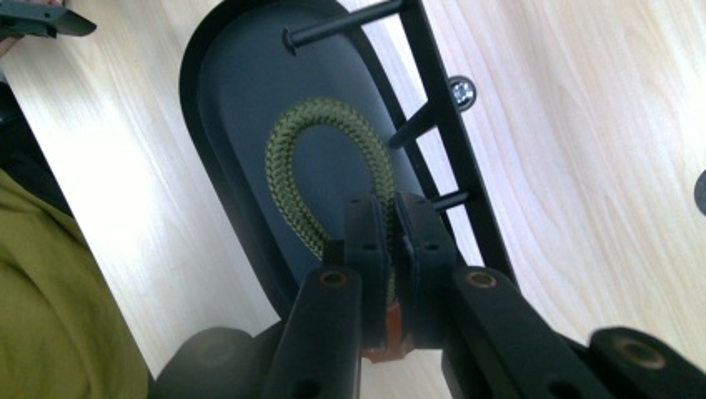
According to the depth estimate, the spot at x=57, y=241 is 0.354 meters from the camera.
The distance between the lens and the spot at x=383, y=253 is 0.079 meters.
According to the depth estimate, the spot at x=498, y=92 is 0.297 meters from the camera.
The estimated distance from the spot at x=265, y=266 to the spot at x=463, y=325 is 0.260 meters.
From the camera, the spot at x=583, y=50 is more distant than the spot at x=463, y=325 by 0.229 meters.
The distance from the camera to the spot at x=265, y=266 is 0.305 meters.
